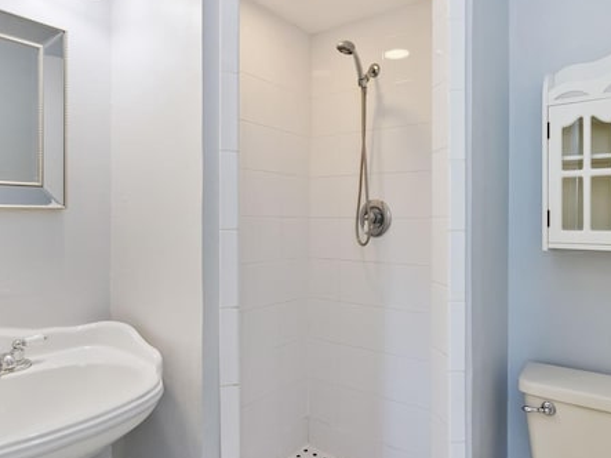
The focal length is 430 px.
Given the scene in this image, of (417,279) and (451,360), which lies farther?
(417,279)

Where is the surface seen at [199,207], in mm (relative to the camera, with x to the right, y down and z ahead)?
(-287, -58, 1190)

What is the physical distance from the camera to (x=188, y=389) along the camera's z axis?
1228mm

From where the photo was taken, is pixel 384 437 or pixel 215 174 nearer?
pixel 215 174

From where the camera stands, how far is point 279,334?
2066mm

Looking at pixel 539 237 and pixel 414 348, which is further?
pixel 414 348

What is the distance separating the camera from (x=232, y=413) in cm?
120

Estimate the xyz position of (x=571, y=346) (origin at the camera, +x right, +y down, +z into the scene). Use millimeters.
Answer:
(914, 404, 1418)

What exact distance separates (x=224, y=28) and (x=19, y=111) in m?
0.68

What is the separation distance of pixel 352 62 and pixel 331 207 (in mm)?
698

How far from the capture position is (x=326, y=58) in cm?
213

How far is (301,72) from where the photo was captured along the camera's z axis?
2.15 meters

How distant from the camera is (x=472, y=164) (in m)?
1.28

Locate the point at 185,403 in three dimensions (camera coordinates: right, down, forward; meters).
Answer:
(-0.34, 0.50, 1.24)

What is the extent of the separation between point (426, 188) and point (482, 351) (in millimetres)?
744

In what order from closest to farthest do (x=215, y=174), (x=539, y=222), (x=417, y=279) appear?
(x=215, y=174)
(x=539, y=222)
(x=417, y=279)

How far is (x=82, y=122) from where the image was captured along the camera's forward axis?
146 centimetres

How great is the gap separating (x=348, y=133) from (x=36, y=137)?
1.26 m

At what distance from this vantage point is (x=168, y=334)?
130cm

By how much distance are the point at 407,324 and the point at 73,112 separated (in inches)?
59.8

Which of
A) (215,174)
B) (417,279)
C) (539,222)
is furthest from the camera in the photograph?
(417,279)

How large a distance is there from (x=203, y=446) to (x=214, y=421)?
0.23ft

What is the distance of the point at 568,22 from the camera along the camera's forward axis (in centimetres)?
142
